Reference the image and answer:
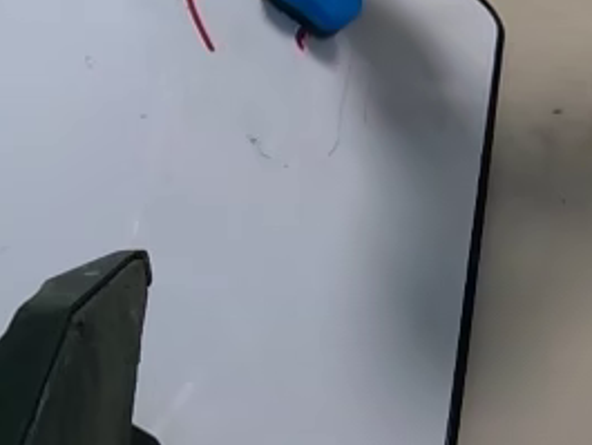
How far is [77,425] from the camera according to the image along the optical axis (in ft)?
0.307

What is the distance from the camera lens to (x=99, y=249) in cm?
22.2

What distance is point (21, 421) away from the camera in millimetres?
83

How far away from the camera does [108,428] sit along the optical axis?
103 millimetres
